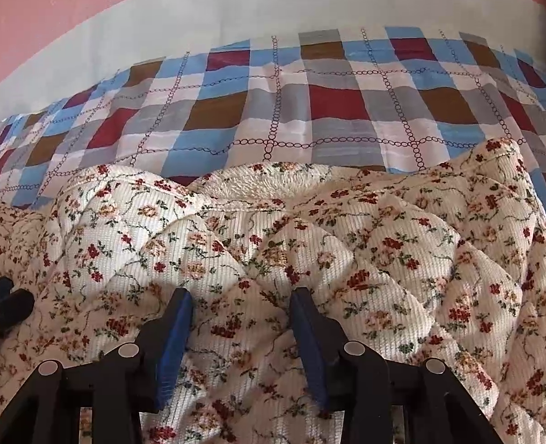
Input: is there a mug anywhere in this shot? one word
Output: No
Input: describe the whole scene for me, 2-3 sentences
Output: A cream quilted fabric item with small red and brown flowers is bunched up across the foreground, with black gripper fingers in front of it. Behind it is a checked cover in blue, white, brown and dark red with a chain-like stitched pattern. A pale wall with a pink patch shows at the top.
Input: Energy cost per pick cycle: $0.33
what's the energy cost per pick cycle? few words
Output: $0.33 per pick cycle
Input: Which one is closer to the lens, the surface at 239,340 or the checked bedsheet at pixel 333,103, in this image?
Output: the surface at 239,340
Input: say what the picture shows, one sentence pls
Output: A gripper's black fingers in front of a rumpled floral quilted fabric item lying on a checked cover.
